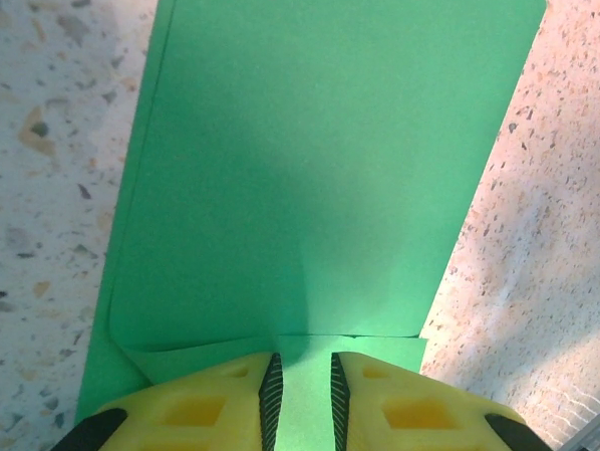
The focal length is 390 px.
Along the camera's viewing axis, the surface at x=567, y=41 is 12.4 cm out.
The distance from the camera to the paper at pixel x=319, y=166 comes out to 8.3 cm.
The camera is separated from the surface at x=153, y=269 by 6.9 cm.
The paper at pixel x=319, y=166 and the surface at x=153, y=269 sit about 3.9 cm from each other.
